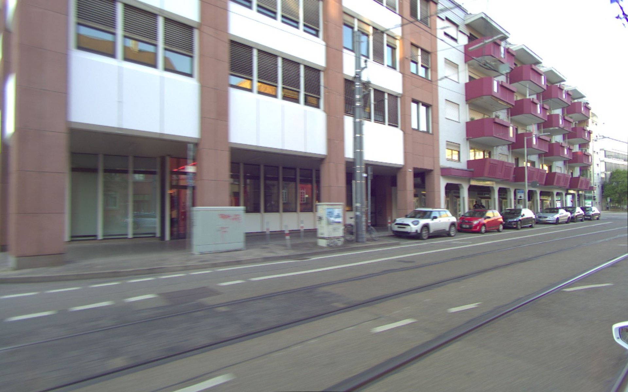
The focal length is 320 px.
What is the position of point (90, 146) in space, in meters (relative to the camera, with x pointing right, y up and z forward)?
(-8.69, 1.91, 12.41)

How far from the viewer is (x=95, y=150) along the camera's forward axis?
1310 centimetres

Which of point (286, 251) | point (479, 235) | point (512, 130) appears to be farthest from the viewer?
point (512, 130)

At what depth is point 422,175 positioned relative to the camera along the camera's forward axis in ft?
72.1

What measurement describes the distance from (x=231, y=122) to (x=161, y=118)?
8.11ft

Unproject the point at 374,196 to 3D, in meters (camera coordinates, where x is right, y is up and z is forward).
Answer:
(4.45, 0.12, 24.65)

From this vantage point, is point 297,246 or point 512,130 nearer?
point 297,246

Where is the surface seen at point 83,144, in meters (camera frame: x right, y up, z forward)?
(-8.63, 1.91, 11.96)

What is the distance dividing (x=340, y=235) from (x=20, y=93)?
37.2ft

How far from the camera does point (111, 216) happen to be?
13.9 m

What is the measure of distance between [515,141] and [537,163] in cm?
495

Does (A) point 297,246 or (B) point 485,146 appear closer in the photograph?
(A) point 297,246

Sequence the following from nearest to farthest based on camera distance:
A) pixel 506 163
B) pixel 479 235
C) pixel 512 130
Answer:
pixel 479 235 < pixel 506 163 < pixel 512 130

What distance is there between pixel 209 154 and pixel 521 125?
30.7m

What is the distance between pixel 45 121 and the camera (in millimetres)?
8771

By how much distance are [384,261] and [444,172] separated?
1422 cm

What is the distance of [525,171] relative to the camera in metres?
27.5

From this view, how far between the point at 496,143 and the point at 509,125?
176cm

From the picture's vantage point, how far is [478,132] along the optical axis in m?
22.8

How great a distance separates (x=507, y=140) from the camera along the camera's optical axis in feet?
81.8

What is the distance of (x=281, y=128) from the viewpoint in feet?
45.2

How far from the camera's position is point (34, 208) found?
8.61 m

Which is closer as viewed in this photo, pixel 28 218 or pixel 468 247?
pixel 28 218
